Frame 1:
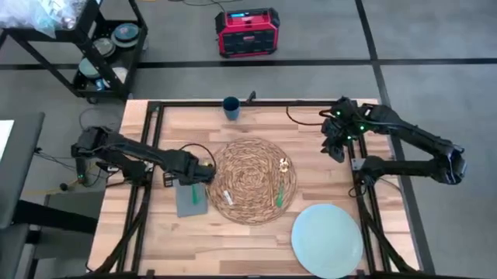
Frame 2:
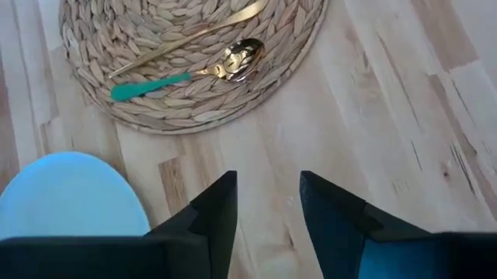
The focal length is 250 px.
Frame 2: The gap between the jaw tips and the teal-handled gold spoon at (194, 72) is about 222 mm.
